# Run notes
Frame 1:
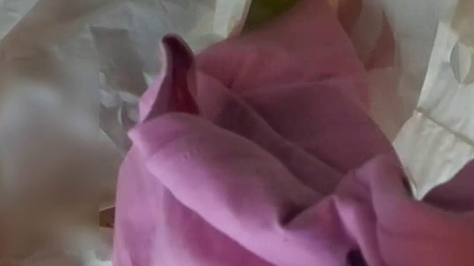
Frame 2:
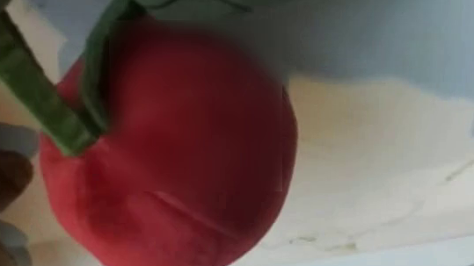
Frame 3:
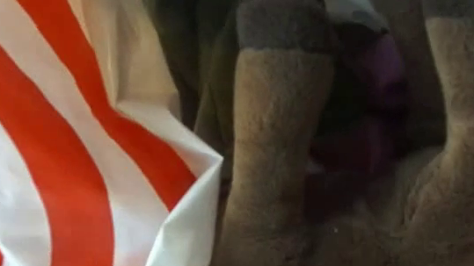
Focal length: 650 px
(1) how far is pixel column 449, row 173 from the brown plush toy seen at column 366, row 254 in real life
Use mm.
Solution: approx. 31 millimeters
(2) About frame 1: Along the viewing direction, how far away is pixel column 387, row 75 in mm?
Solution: approx. 425 millimeters
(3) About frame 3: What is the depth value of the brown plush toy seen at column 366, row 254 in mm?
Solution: approx. 171 millimeters
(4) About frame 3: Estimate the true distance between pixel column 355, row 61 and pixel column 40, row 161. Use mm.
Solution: approx. 111 millimeters
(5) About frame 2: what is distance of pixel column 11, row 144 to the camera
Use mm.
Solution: approx. 257 millimeters
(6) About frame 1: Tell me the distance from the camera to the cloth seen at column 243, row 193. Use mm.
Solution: approx. 168 millimeters
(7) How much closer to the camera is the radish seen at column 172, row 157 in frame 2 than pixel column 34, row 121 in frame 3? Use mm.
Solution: 41 millimeters
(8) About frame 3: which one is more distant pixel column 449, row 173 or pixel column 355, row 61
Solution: pixel column 355, row 61
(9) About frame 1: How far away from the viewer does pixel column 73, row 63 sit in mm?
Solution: approx. 389 millimeters
